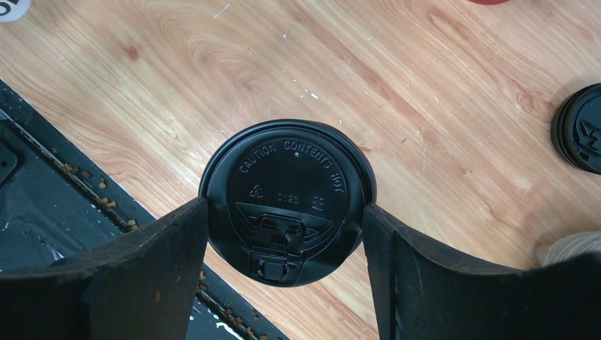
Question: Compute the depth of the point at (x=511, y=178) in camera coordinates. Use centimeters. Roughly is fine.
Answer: approx. 32 cm

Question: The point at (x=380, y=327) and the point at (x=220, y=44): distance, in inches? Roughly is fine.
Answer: approx. 12 in

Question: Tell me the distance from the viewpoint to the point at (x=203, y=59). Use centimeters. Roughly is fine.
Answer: approx. 32 cm

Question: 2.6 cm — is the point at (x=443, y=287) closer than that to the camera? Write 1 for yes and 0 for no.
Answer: 0

